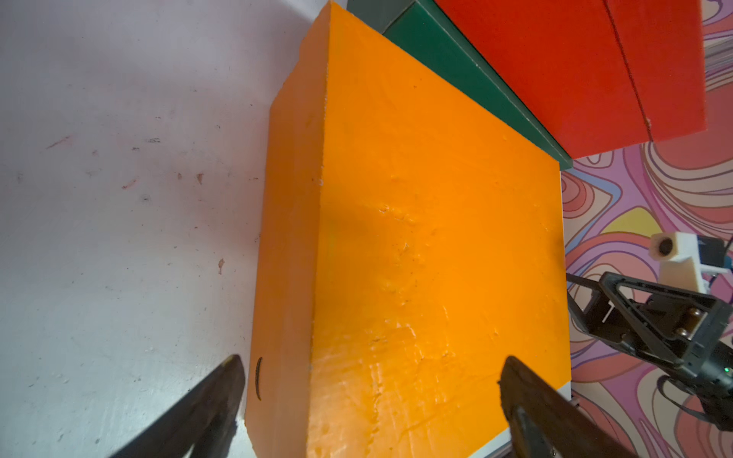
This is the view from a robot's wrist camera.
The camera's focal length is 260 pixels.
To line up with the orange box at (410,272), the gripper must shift right.
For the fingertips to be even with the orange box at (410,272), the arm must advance 6.6 centimetres.
